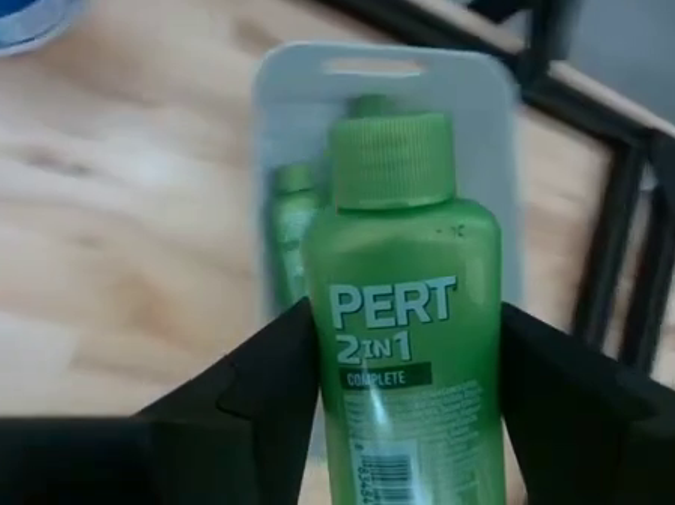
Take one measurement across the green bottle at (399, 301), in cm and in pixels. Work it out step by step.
True size ≈ 3.4 cm
Opposite edges: (311, 303), (499, 299)
Size in pixels = √((499 − 311)² + (303 − 299)²) = 188 px
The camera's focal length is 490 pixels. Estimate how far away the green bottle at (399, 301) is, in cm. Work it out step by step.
Distance = focal length × true size / size in pixels = 490 × 3.4 / 188 = 8.9 cm
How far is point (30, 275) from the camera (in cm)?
25.5
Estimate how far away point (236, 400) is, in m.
0.062
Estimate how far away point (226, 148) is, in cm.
29.1
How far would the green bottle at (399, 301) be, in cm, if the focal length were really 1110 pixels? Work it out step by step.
Distance = focal length × true size / size in pixels = 1110 × 3.4 / 188 = 20.1 cm
